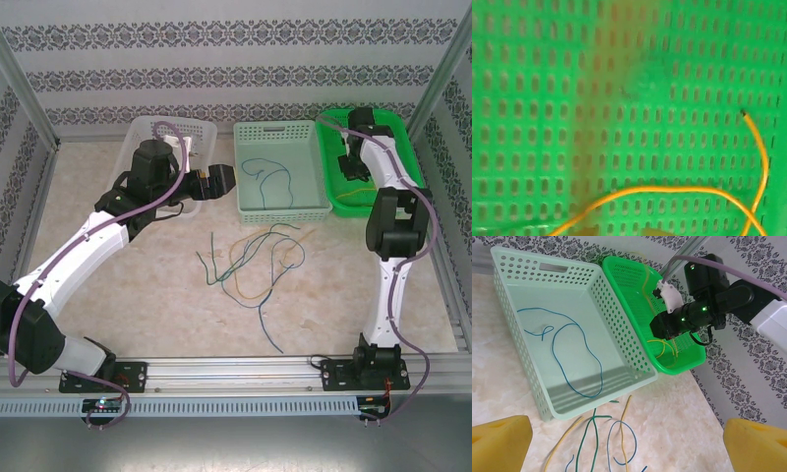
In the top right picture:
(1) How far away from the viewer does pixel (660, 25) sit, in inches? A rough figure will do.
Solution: 6 in
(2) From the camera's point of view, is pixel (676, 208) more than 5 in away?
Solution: yes
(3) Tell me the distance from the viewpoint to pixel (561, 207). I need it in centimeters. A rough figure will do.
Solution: 15 cm
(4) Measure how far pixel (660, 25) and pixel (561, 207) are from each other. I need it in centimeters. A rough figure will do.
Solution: 10 cm
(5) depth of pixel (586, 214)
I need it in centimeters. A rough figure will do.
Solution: 16 cm
